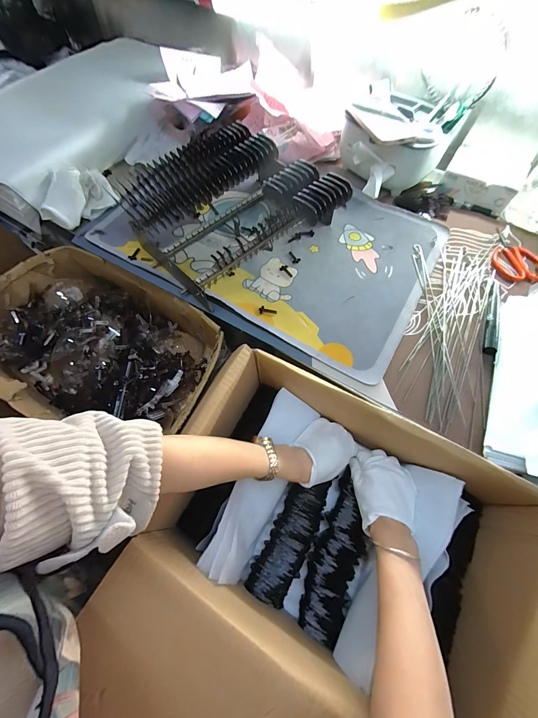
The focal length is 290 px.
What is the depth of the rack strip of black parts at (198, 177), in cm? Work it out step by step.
Edges: (126, 214), (266, 136)
Actual size ≈ 29.6 cm
Size in the image = sqrt((266 - 126)^2 + (214 - 136)^2) = 160 px
Depth = focal length * actual size / size in the image = 290 * 29.6 / 160 = 53.6 cm
